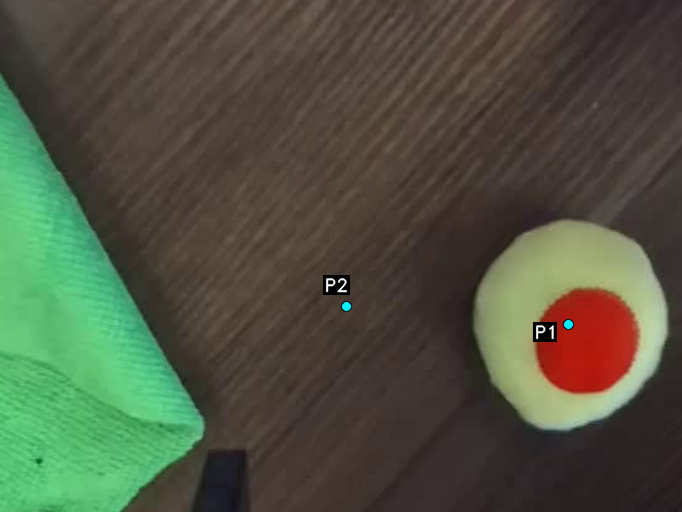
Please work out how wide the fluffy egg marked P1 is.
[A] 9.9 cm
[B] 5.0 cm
[B] 5.0 cm
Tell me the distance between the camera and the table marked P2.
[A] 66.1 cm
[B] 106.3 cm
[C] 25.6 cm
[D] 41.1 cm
[C] 25.6 cm
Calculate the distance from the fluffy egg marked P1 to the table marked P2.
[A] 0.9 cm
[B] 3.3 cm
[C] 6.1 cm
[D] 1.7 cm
[C] 6.1 cm
